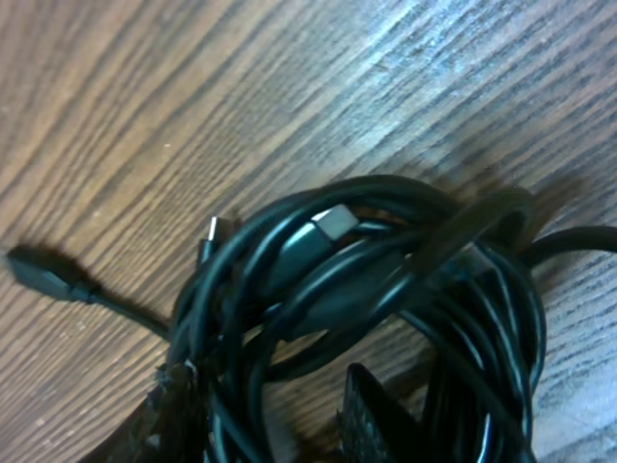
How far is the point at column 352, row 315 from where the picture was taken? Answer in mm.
Approximately 99 mm.
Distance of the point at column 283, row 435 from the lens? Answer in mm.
It's roughly 137 mm from the lens.
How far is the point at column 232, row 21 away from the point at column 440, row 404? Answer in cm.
I get 11.5 cm.
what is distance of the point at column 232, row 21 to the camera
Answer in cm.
I'd estimate 11.3 cm.
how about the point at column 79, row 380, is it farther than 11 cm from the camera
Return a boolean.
True
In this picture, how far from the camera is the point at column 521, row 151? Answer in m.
I'd say 0.097 m.
